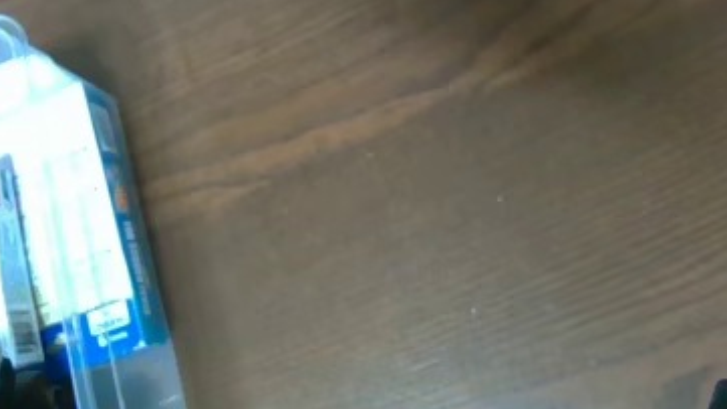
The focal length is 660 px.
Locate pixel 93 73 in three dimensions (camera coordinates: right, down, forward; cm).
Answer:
(-18.3, -8.9, 44.5)

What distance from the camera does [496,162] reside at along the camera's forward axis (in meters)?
0.366

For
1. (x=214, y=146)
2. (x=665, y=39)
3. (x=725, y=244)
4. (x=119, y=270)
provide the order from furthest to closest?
(x=214, y=146)
(x=119, y=270)
(x=665, y=39)
(x=725, y=244)

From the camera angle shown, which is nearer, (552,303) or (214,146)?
(552,303)

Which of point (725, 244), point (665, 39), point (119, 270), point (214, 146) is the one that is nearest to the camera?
point (725, 244)

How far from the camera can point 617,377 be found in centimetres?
33.4

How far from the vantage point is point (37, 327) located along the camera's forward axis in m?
0.382

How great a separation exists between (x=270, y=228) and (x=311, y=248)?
0.029 meters

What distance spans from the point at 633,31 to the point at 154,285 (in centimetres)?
31.5

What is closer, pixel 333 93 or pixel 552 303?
pixel 552 303

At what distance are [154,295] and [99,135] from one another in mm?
103

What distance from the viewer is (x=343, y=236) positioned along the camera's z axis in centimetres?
38.3

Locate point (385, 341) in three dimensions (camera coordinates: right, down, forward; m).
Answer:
(0.013, 0.076, 0.367)

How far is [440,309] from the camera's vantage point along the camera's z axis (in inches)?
14.25

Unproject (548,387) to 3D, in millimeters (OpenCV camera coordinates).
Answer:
(97, 96, 342)

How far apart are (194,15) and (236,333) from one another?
20.8cm

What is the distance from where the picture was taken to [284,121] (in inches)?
15.84

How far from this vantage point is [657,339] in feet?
1.088

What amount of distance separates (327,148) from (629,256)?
0.592ft

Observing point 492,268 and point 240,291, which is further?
point 240,291

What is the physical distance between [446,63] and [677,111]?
0.426 feet

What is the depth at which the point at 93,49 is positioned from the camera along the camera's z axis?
0.448 m

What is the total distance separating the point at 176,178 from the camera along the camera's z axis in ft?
1.366
